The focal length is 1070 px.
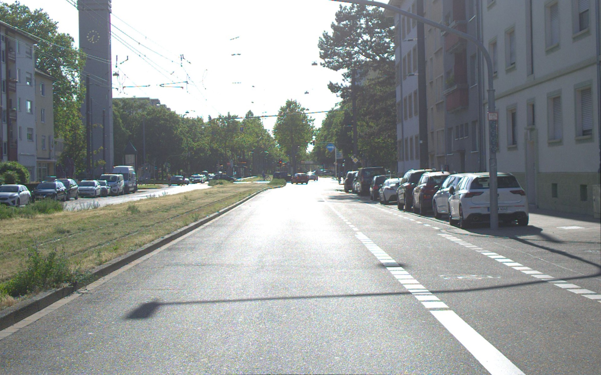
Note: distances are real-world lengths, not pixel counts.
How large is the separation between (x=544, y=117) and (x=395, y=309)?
28.0m

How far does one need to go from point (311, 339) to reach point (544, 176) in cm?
3141

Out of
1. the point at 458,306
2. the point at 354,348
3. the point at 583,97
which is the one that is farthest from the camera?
the point at 583,97

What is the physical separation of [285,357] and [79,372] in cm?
166

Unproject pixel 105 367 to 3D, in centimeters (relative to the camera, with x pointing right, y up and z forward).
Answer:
(-152, -145, 848)

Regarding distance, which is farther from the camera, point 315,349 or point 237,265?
point 237,265

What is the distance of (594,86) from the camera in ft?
105

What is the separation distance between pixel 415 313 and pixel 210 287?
12.2ft

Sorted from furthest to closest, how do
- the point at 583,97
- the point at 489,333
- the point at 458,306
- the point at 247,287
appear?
the point at 583,97, the point at 247,287, the point at 458,306, the point at 489,333

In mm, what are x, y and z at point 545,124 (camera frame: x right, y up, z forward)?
(8839, 2125, 38453)

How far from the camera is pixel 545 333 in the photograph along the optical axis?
10.1 metres

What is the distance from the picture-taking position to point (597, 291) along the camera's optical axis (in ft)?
44.0

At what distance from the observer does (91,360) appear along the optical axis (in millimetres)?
8734

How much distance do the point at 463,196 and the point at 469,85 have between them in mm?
23972

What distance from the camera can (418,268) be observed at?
16.9 metres

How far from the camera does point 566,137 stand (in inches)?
1427

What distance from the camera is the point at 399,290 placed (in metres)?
13.8

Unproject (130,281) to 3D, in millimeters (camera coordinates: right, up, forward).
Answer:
(-2422, -1401, 15502)

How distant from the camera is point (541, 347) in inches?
364

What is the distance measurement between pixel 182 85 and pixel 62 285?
3607cm

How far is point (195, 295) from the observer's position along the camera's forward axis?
44.0 ft

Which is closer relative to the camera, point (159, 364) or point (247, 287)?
point (159, 364)

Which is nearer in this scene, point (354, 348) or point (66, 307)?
point (354, 348)
